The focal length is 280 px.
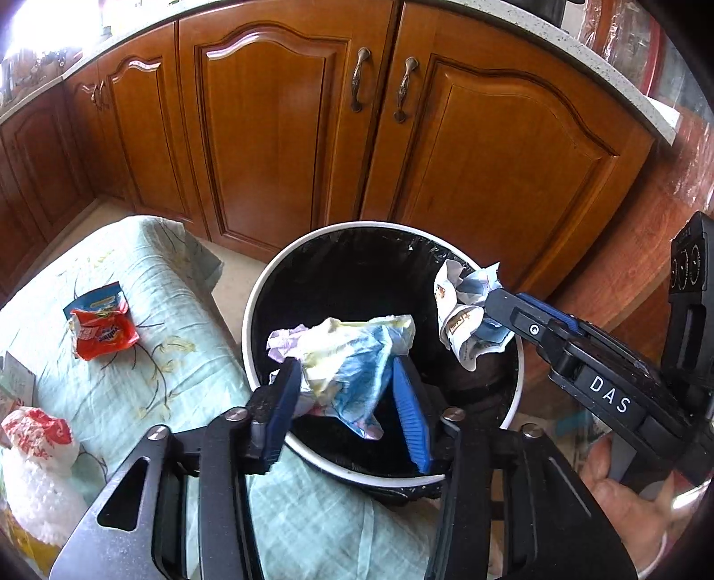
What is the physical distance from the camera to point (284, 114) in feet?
1.347

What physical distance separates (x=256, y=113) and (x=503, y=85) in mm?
426

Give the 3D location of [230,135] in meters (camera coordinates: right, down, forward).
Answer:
(-0.241, -0.332, 0.478)

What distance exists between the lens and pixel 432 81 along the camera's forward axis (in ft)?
0.977

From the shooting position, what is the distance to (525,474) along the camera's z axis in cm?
4.7

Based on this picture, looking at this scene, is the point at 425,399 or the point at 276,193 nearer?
the point at 425,399

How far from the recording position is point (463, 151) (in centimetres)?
36.1

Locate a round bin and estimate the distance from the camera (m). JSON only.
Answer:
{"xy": [255, 312], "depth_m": 0.167}

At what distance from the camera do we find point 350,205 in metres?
0.518

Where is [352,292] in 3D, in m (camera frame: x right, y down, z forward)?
(0.008, -0.001, 0.262)

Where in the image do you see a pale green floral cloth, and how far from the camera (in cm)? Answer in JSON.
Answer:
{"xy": [156, 277], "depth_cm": 20.3}

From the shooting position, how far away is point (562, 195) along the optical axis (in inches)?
12.90

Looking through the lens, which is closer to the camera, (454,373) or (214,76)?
(454,373)

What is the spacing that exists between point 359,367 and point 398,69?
1.329 ft

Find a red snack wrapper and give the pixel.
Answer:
(103, 330)

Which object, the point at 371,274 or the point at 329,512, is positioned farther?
the point at 371,274

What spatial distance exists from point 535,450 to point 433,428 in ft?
0.105

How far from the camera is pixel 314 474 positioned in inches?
5.38

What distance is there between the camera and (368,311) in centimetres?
27.4

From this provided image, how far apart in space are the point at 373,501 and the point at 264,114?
569 millimetres
